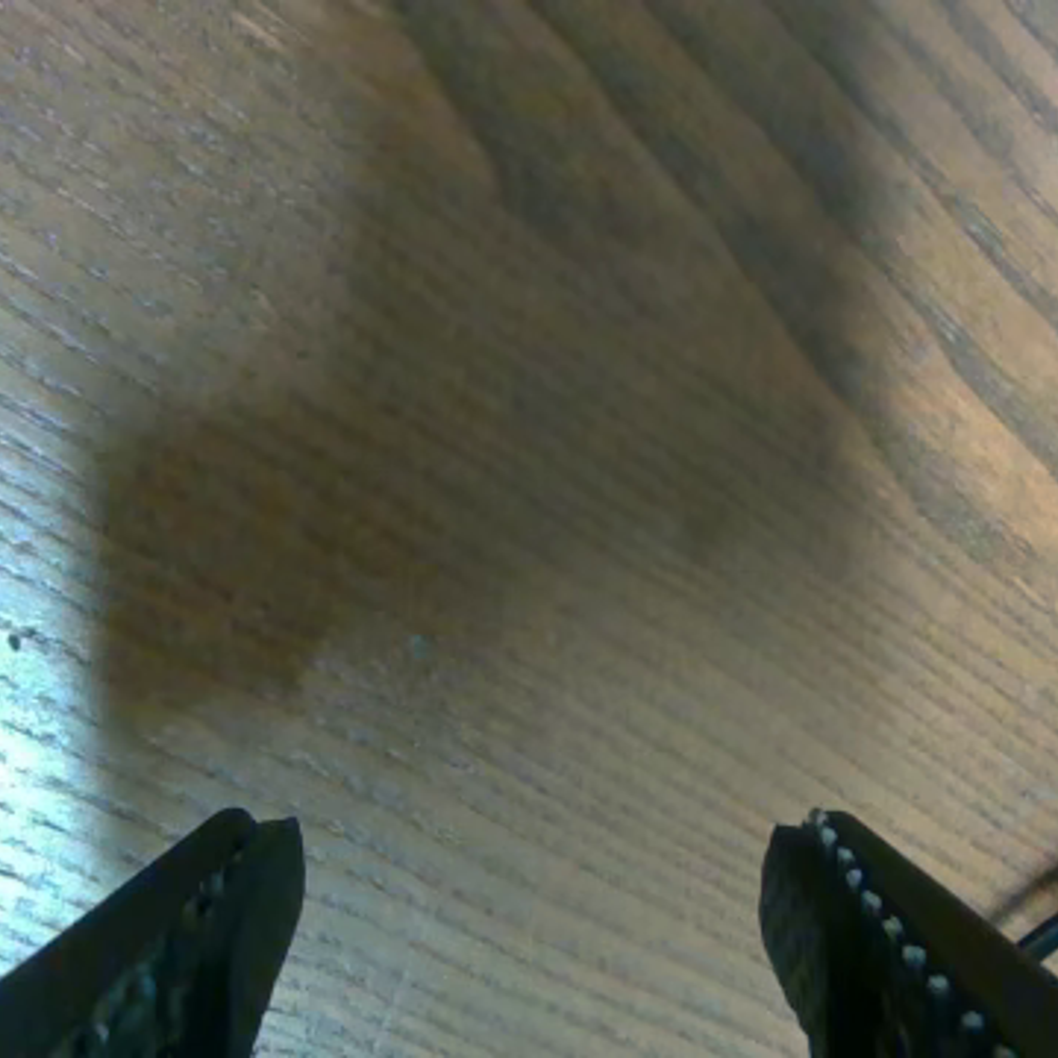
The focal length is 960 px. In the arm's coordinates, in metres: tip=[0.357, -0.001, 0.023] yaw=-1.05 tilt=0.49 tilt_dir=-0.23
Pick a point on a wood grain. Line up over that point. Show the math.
Wood grain: at (527, 436)
Where the gripper would land: (442, 755)
Error right in the picture ≈ 0.011 m
Error up in the picture ≈ 0.043 m
Picture right, in the arm's axes = (cos(yaw), sin(yaw)) = (cos(-1.05), sin(-1.05)) = (0.498, -0.867)
Picture up, in the arm's axes = (-sin(yaw), cos(yaw)) = (0.867, 0.498)
Move = error right × picture right + error up × picture up = 0.011 × (0.498, -0.867) + 0.043 × (0.867, 0.498) = (0.043, 0.012) m
Goal = tip + move = (0.357, -0.001) + (0.043, 0.012) = (0.400, 0.011) m
Distance to move = √(0.043² + 0.012²) = 0.045 m
Lined up before moving (within 0.02 m)? 0.045 ≥ 0.02, so no
